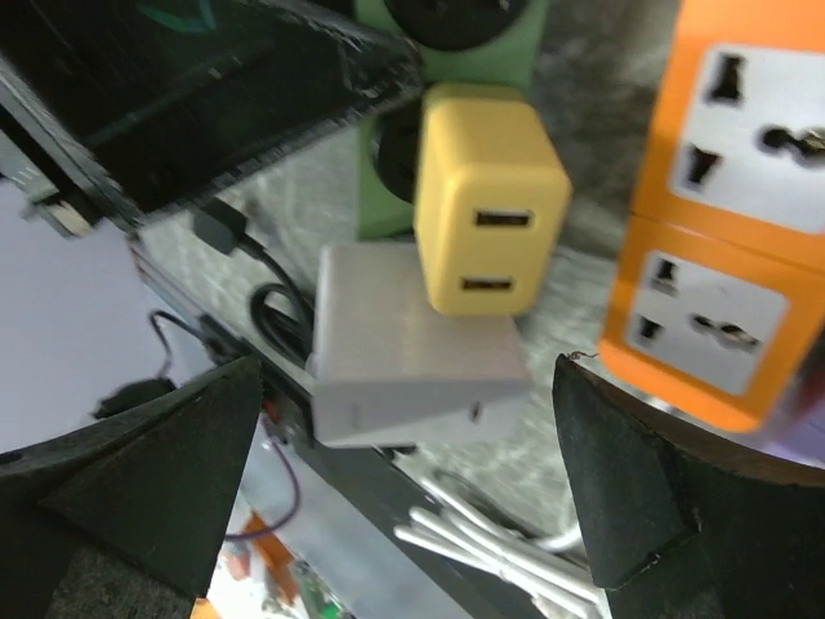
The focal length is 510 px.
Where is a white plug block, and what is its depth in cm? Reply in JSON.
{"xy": [407, 374], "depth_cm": 12.3}
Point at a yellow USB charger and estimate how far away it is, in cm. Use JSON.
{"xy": [494, 183], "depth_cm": 9.7}
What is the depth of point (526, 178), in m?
0.10
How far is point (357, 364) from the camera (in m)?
0.12
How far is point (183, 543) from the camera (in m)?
0.10
